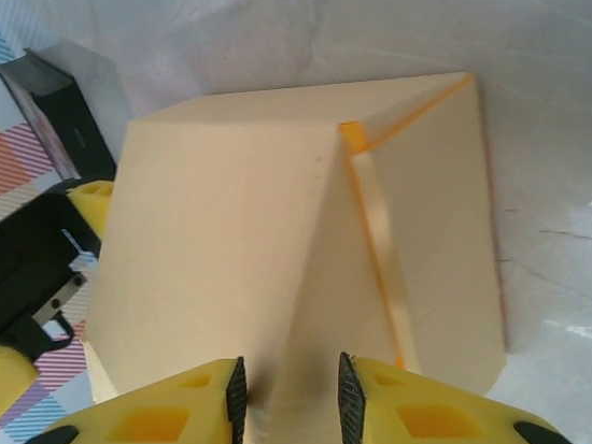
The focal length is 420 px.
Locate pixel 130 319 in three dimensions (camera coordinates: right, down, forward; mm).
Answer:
(-61, 36, 153)

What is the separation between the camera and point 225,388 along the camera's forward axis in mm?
75

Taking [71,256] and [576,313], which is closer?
[576,313]

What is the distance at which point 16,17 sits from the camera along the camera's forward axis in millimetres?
452

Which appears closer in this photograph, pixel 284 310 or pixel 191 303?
pixel 284 310

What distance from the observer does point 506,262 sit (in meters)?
0.126

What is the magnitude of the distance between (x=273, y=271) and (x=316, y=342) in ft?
0.059

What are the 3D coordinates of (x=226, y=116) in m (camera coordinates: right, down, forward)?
(-0.021, -0.032, 0.127)

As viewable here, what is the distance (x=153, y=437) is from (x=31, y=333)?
19.4 centimetres

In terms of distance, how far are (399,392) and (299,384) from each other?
25 mm

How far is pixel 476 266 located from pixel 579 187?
0.106ft

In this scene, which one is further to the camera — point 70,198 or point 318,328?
point 70,198

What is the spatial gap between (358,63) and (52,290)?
21.9cm

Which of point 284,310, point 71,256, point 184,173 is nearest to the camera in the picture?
point 284,310

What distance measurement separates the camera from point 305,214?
8.9cm

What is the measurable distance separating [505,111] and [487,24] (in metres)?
0.020

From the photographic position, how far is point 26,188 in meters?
0.685

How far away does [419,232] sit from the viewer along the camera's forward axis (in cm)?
9.9

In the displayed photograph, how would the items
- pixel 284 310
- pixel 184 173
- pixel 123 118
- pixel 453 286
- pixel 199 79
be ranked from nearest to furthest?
pixel 284 310 → pixel 453 286 → pixel 184 173 → pixel 199 79 → pixel 123 118

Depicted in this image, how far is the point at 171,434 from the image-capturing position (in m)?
0.070

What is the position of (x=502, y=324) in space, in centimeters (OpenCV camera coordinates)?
(6.8, 3.4, 14.0)

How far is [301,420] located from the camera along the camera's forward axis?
9.2 centimetres

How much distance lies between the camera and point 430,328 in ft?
0.359
